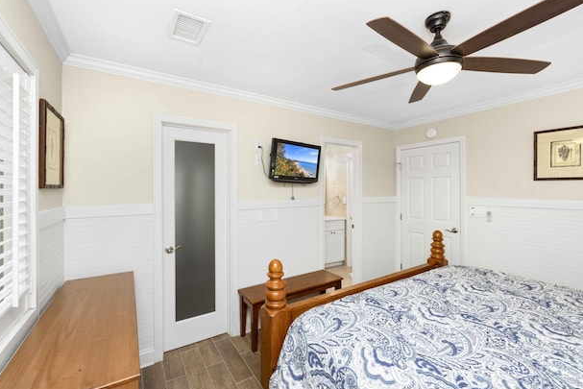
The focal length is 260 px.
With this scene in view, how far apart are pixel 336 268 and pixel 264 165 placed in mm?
2715

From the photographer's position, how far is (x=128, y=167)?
2.10 meters

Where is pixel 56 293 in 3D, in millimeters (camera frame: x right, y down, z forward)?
(-1494, 628, 1660)

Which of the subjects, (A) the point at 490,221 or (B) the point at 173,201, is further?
(A) the point at 490,221

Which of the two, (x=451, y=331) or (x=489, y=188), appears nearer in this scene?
(x=451, y=331)

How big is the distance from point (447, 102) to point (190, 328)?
3586mm

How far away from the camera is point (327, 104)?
118 inches

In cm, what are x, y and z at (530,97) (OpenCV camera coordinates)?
(242, -98, 261)

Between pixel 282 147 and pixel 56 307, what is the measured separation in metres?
2.10

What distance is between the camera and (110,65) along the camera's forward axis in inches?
79.1

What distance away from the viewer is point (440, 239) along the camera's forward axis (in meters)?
2.44

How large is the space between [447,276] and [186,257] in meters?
2.26

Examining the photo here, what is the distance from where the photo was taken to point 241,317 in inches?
101

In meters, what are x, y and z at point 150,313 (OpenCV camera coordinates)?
(-1.19, 1.00, 2.20)

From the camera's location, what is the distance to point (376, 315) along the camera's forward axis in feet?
4.81

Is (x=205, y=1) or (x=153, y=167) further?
(x=153, y=167)

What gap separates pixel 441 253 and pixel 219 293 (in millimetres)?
2183

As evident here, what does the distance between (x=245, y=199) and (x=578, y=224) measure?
311cm

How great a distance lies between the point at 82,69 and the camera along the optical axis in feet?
6.37

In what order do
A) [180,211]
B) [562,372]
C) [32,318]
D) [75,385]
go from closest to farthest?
[75,385] → [562,372] → [32,318] → [180,211]

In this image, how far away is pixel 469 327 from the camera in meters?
1.37

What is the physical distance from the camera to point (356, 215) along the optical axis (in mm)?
3586

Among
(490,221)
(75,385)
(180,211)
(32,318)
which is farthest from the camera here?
(490,221)
